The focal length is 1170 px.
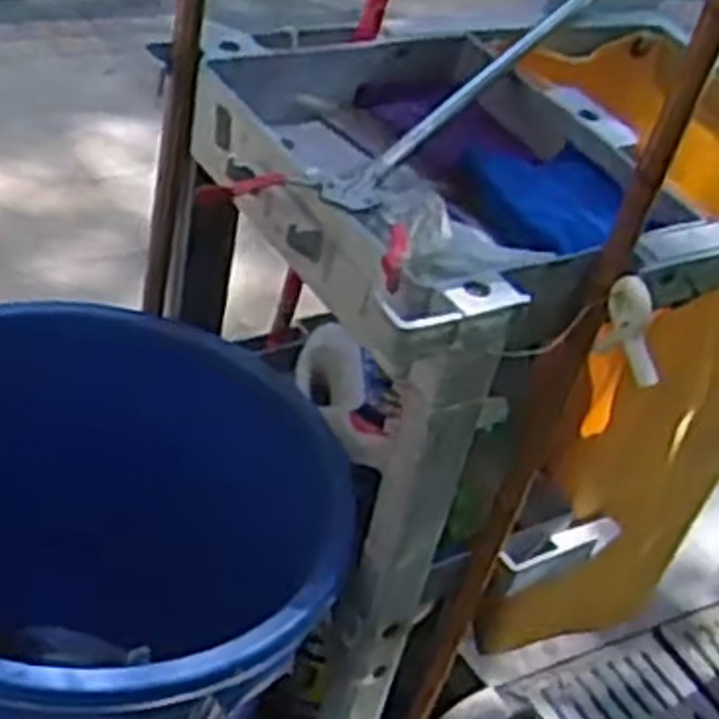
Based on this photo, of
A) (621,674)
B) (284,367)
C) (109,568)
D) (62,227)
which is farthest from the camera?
(62,227)

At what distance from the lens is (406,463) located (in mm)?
1005

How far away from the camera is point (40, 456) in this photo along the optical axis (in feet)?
4.095

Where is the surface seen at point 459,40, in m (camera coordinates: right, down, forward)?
(0.104, -0.330, 1.265)

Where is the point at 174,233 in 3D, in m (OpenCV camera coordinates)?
(-0.195, -0.131, 1.253)

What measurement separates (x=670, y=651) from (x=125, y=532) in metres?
1.015

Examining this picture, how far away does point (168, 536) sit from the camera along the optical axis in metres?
1.244

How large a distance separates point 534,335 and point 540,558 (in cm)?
35.3

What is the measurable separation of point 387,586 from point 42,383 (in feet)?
1.403

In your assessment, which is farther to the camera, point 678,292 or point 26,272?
point 26,272

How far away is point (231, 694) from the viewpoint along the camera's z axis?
3.101 ft

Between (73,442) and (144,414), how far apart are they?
87 mm

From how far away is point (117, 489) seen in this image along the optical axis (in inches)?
49.21

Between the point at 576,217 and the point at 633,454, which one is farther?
the point at 633,454

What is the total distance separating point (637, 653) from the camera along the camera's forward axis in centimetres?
185.3

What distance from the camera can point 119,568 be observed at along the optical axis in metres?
1.266

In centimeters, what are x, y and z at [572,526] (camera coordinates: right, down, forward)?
(24.0, 18.9, 131.6)

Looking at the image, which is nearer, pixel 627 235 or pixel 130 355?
pixel 627 235

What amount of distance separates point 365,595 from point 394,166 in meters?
0.397

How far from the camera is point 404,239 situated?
3.098ft

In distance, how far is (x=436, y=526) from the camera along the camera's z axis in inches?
41.24

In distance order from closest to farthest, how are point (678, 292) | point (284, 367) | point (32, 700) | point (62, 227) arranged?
point (32, 700) < point (678, 292) < point (284, 367) < point (62, 227)

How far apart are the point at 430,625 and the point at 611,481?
10.26 inches
